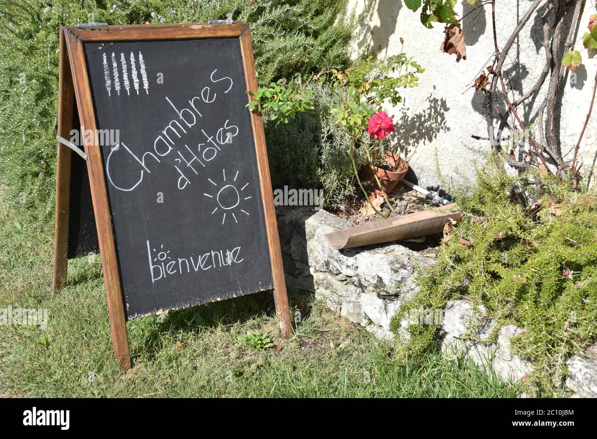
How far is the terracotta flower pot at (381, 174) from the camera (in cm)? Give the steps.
Opposite edges: (397, 155), (367, 190)
True size ~ 33.3 cm
Size in pixels = sqrt((397 - 367)**2 + (190 - 155)**2) = 46 px
Focal length ~ 460 px
Depth = focal length * true size / size in pixels = 460 * 33.3 / 46 = 333.0 cm
